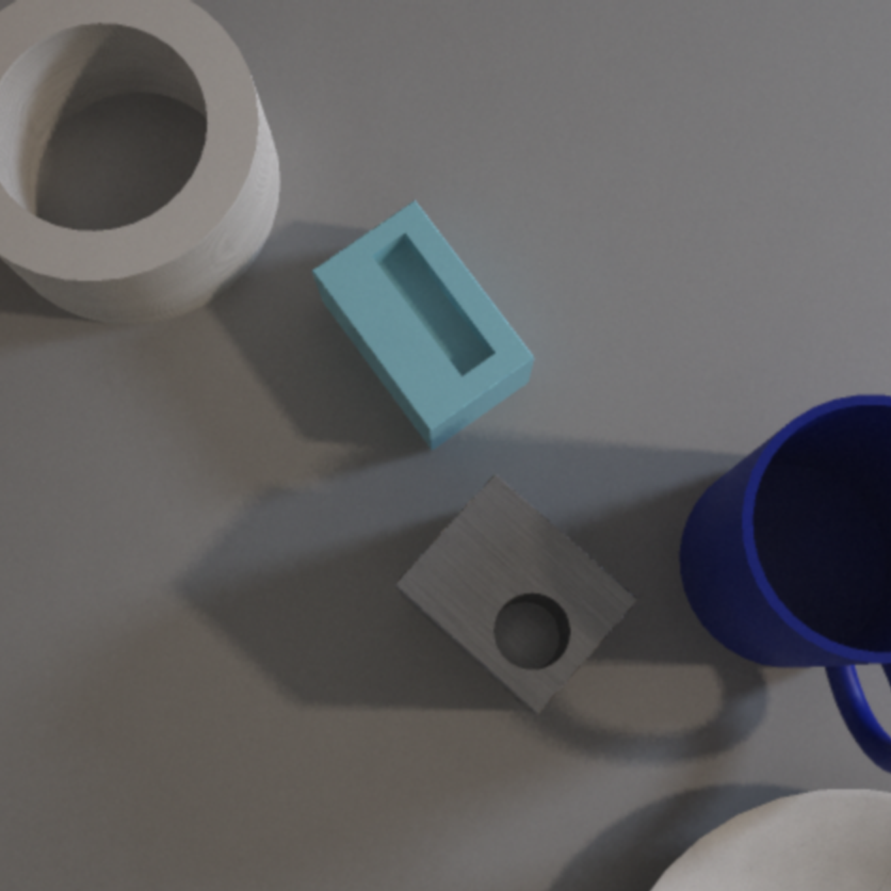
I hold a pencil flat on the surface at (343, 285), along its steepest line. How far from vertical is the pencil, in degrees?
~90 degrees
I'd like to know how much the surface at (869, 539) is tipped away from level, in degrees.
~1 degree
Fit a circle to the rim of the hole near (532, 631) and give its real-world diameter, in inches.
~0.9 inches
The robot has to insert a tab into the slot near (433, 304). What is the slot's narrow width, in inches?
~0.6 inches
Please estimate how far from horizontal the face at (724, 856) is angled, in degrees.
~30 degrees
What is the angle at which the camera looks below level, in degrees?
~78 degrees
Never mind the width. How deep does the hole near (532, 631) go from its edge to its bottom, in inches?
~1.7 inches
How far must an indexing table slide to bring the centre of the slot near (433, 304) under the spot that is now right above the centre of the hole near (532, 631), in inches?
~4.7 inches
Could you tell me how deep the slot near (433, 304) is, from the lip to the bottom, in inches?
~0.4 inches
